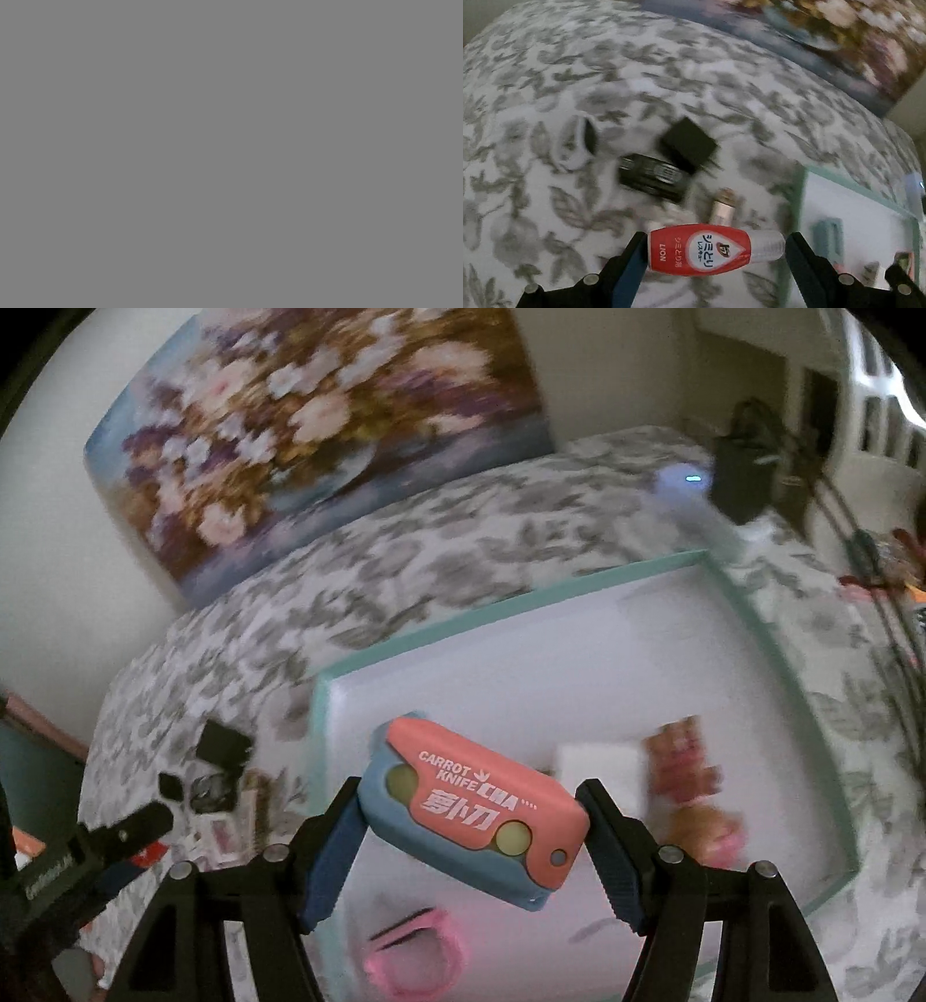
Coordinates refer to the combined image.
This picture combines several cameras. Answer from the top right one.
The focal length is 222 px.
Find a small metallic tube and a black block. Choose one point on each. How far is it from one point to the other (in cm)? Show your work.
Small metallic tube: pixel (723, 206), depth: about 20.1 cm
Black block: pixel (689, 143), depth: about 20.9 cm
Offset across the image: about 6.7 cm
Depth offset = 20.9 - 20.1 = 0.8 cm
Straight-line distance = sqrt(offset across the image^2 + depth offset^2) = sqrt(6.7^2 + 0.8^2) = 6.7 cm
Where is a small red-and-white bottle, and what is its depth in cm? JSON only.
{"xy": [703, 249], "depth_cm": 10.0}
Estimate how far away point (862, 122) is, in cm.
36.7
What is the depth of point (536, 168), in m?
0.178
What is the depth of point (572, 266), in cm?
15.8
